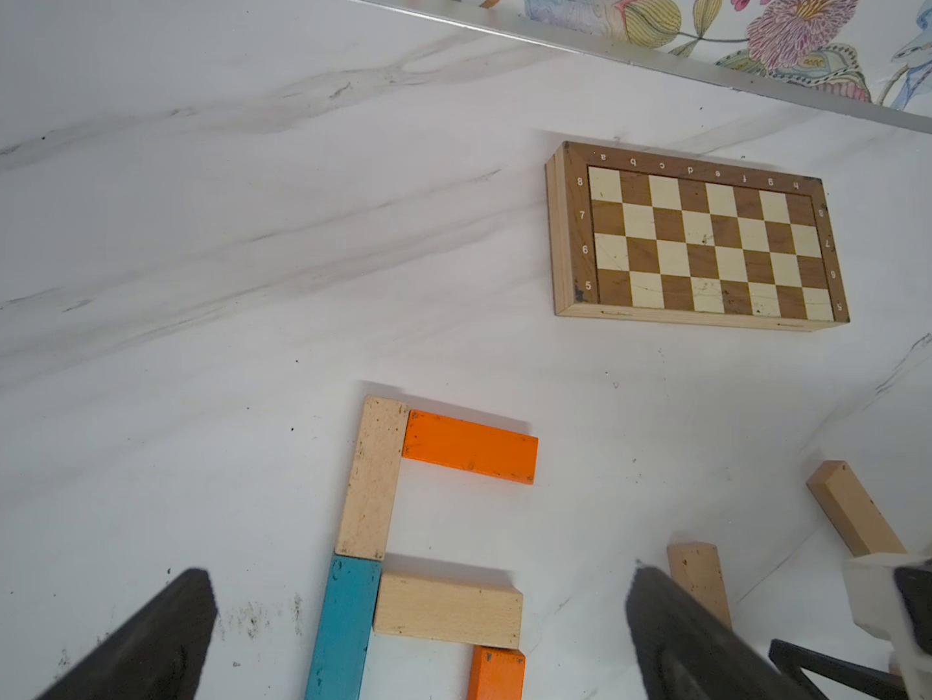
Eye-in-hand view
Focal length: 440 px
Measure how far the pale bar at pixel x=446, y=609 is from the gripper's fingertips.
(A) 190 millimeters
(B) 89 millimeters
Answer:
(A) 190 millimeters
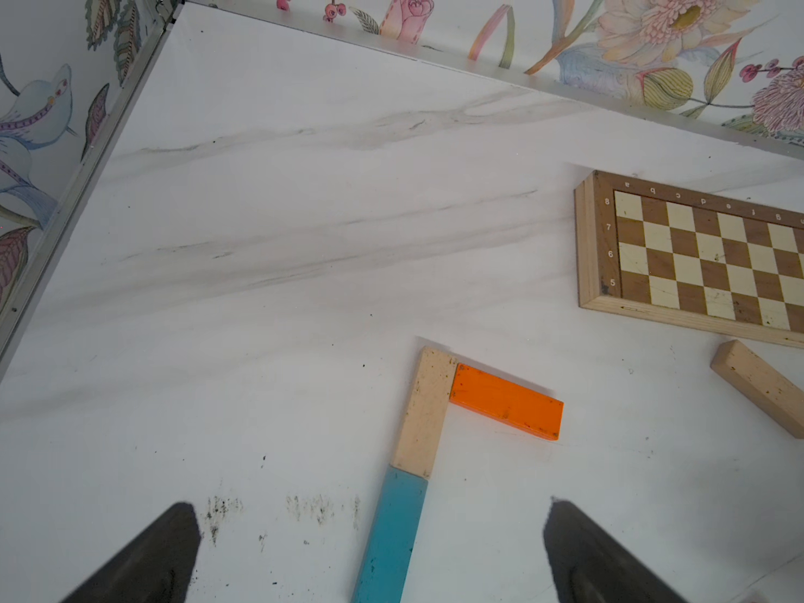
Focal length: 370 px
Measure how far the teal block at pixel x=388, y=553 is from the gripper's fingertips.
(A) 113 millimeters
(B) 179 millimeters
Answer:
(B) 179 millimeters
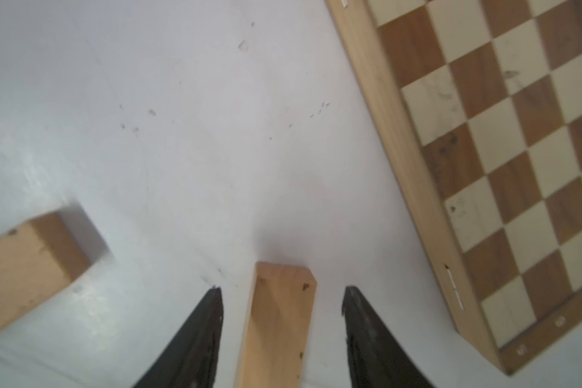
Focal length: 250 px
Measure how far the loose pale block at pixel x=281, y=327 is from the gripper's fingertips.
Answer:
21 millimeters
